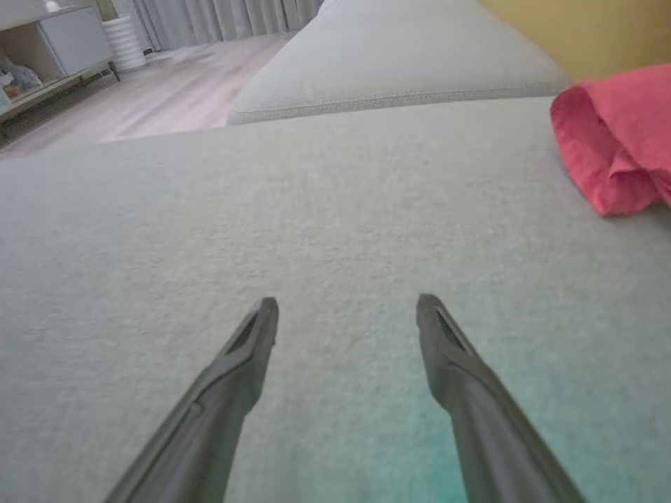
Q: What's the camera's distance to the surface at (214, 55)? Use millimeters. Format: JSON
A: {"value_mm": 2863}
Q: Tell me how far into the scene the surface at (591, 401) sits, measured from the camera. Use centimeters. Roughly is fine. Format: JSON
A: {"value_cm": 11}
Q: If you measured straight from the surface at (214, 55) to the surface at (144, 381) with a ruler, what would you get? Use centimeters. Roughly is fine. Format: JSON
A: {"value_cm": 329}
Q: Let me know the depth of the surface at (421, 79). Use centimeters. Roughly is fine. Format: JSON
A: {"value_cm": 51}
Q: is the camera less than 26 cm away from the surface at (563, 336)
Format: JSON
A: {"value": true}
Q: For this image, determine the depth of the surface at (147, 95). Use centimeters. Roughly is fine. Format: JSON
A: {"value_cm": 218}
